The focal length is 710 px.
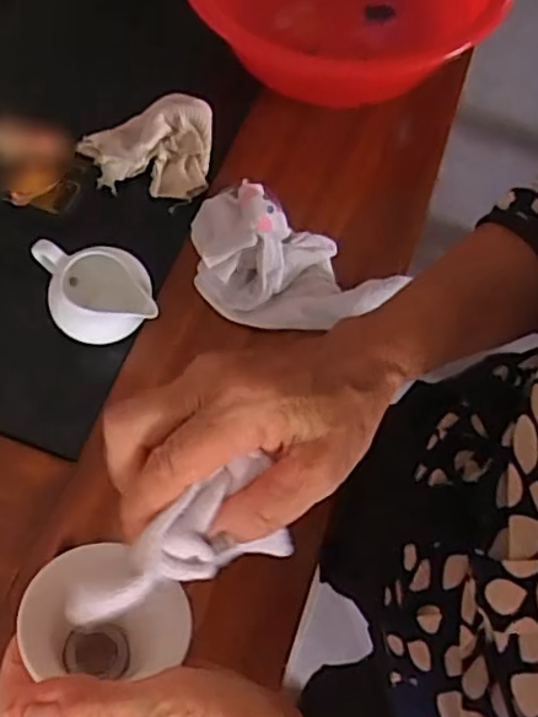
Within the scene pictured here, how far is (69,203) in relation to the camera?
2.024ft

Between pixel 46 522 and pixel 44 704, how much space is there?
27.3 centimetres

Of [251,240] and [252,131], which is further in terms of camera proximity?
[252,131]

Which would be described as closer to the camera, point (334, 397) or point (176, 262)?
point (334, 397)

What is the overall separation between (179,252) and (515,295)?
0.32 meters

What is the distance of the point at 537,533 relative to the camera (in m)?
0.32

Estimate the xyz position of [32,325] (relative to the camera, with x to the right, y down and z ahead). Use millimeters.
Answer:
(-191, -27, 562)

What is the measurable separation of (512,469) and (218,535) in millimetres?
141

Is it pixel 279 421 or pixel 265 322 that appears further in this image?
pixel 265 322

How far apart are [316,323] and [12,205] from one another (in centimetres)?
28.7

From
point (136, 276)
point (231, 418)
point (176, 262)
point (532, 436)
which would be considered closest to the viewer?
point (231, 418)

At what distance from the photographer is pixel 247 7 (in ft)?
2.18

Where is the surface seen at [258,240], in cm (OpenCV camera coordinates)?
(-0.9, -9.3, 54.4)

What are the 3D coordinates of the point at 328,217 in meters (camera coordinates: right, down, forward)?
(0.051, -0.123, 0.609)

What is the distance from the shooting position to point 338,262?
590 mm

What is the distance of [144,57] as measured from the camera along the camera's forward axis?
2.372 ft

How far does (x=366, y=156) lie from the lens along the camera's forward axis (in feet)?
2.13

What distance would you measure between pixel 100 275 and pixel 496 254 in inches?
12.81

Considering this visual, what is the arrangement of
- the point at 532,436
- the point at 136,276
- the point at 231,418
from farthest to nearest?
the point at 136,276 → the point at 532,436 → the point at 231,418

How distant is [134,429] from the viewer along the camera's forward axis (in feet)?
0.90

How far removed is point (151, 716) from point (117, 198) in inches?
18.63

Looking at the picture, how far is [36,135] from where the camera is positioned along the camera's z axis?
2.000ft

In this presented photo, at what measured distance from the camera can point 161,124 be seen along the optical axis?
614 millimetres
